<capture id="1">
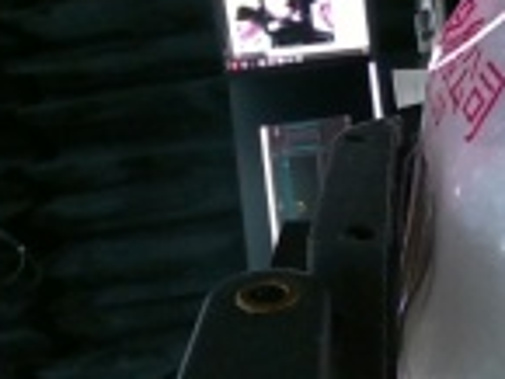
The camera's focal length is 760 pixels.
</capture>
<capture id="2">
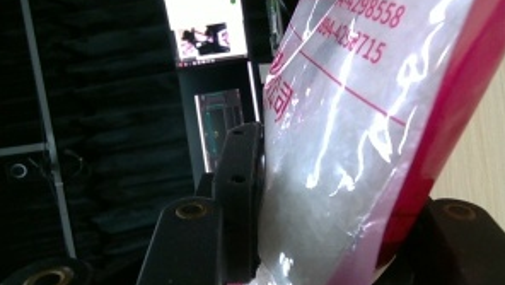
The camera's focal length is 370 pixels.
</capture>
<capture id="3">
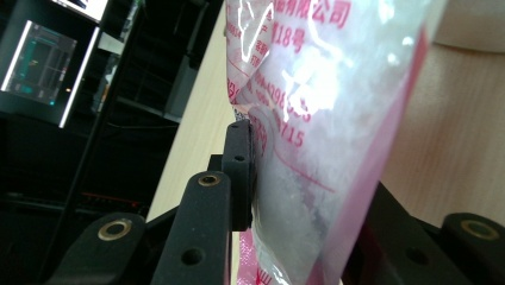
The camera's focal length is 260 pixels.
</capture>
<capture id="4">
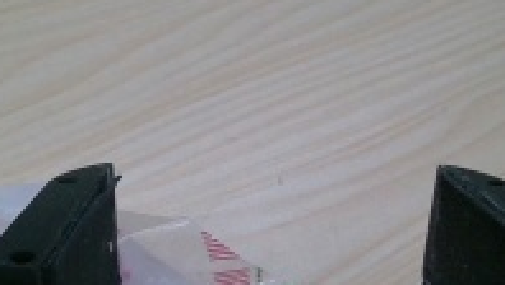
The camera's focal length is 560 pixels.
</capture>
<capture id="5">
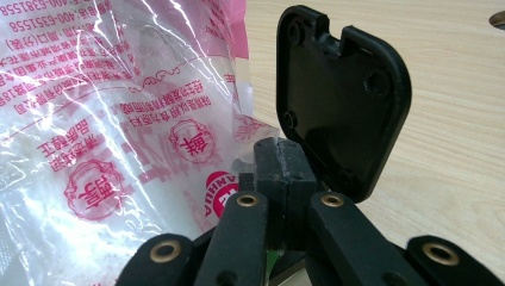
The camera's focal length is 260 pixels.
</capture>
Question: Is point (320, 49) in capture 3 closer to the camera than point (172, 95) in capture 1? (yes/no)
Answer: Yes.

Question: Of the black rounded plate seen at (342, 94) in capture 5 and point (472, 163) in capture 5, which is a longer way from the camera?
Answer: Point (472, 163) in capture 5.

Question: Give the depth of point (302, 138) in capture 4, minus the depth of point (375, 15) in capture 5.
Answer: -0.14 meters.

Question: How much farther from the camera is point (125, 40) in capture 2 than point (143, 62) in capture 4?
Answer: 2.17 meters.

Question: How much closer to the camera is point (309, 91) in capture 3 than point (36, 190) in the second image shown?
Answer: 2.60 meters.

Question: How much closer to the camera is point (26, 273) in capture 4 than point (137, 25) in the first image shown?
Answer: 2.46 meters.

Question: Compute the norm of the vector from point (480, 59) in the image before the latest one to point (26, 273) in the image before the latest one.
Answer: 0.27 meters.

